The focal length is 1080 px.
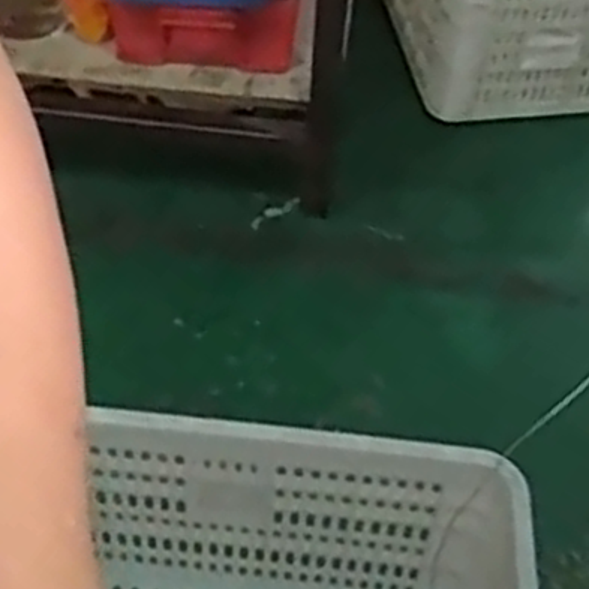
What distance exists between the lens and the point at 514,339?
1.460 m

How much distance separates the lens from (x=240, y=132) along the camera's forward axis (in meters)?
1.472

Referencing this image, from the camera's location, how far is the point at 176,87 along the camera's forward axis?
4.840 feet

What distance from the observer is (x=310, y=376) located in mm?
1400

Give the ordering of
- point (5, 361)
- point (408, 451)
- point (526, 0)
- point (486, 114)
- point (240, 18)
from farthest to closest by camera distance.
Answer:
point (486, 114) > point (526, 0) > point (240, 18) > point (408, 451) > point (5, 361)

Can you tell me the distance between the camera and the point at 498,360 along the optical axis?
1429 millimetres

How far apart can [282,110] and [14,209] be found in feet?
3.923

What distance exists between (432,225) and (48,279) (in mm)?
1331

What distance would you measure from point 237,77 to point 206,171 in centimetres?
14.0

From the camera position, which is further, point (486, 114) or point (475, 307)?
point (486, 114)

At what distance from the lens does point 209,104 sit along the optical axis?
1.469 m

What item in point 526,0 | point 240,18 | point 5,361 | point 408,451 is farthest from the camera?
point 526,0

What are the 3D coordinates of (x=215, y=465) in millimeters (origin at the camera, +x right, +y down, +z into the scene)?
(-74, 155, 1025)

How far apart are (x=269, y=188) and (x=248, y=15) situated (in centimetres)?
24.8

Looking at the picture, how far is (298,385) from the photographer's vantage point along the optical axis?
1.401 metres

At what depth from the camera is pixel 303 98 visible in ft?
4.692

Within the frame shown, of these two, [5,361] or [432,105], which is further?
[432,105]

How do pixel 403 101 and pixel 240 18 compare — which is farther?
pixel 403 101

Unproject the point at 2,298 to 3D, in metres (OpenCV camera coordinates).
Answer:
(-0.074, 0.001, 0.275)

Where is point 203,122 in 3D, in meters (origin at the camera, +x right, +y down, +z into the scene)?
(-0.127, -0.239, 1.479)

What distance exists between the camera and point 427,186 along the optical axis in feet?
5.304

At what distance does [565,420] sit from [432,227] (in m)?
0.349

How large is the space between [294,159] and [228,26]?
0.205 metres
